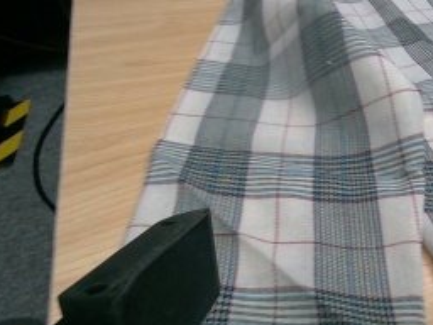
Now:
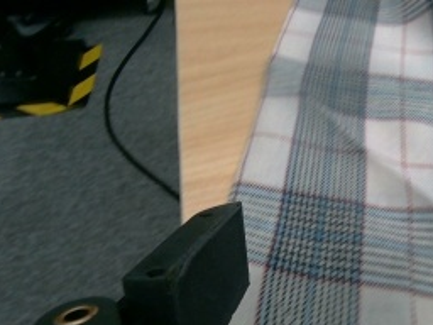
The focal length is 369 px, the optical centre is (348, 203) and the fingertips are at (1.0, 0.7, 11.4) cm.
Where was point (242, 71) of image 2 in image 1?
[129, 158]
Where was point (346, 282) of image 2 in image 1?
out of view
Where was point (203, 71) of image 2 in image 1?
[88, 161]
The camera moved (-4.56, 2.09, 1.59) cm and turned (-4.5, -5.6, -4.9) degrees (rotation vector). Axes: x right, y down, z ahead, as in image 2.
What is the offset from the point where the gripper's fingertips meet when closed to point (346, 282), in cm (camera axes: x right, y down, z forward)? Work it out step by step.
Match in image 1: out of view, so can't triangulate
Depth by eye: about 13.8 cm
Right of the camera = (x - centre x) * depth / focal length = (346 - 348) * 13.8 / 369 = -0.1 cm
Down from the camera = (y - centre y) * depth / focal length = (282 - 203) * 13.8 / 369 = 3.0 cm
From the fingertips = (right, down, depth) - fingertips = (-0.1, 3.0, 13.8) - (1.0, 0.7, 11.4) = (-1.1, 2.3, 2.4) cm
Between the fingers? no
